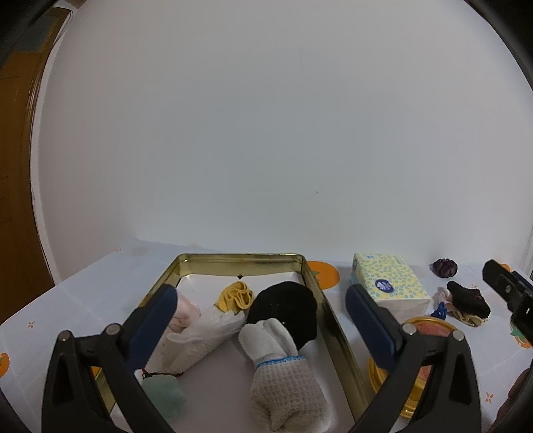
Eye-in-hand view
Quick check: width of the yellow scrunchie? [centimetres] A rough figure will do. Approx. 4 centimeters.
Calculate the distance from the long white cloth roll @ (203, 336) to the open gold tin @ (240, 265). [centimetres] A rough figure will do. Approx. 15 centimeters.
What distance is the yellow scrunchie from the camera at? [centimetres] A rough figure will do. Approx. 20 centimeters.
Tell me the distance from the viewpoint to the open gold tin. [centimetres] A rough figure will do. Approx. 31 centimeters.
